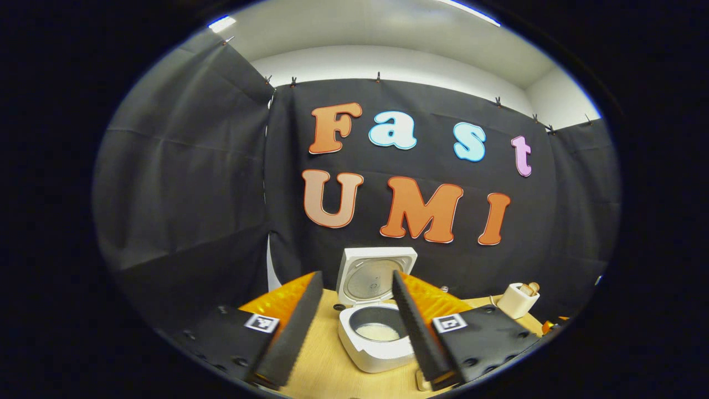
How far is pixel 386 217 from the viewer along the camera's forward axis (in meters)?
0.787

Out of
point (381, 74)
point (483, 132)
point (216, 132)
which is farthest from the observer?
point (381, 74)

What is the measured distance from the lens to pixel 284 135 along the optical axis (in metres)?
0.897

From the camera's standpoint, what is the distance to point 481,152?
698mm

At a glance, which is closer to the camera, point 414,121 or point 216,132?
point 216,132

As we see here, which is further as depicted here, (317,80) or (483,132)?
(317,80)

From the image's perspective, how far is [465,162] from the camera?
716 mm

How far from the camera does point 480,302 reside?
63.0 cm

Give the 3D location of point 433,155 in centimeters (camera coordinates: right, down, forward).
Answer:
(37.0, -23.9, 74.5)

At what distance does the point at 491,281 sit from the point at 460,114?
106.9 cm

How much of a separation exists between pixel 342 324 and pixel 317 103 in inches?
44.82

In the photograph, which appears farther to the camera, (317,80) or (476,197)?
(317,80)

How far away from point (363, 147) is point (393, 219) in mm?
406

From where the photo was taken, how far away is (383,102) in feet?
2.582

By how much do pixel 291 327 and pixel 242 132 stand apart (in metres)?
0.920

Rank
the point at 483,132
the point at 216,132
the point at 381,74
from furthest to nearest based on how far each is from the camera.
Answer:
the point at 381,74 → the point at 483,132 → the point at 216,132

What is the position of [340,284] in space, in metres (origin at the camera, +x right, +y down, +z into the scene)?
(-0.036, 0.253, 0.423)

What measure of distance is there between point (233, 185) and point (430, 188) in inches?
34.47

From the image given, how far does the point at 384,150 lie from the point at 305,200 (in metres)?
0.477

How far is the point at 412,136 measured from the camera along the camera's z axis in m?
0.762

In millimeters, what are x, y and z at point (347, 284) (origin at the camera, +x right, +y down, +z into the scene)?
(-19, 261, 434)

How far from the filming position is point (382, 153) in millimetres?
789

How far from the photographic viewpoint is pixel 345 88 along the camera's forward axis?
82.4 centimetres
